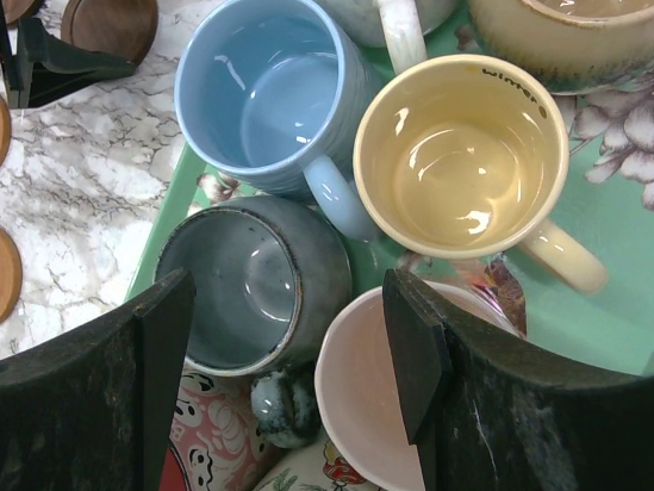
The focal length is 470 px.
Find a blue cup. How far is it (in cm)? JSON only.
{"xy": [276, 87], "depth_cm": 30.2}
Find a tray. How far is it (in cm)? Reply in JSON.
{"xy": [629, 328], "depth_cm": 24.3}
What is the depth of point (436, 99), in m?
0.215
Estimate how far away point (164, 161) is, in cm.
34.5
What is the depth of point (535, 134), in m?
0.192
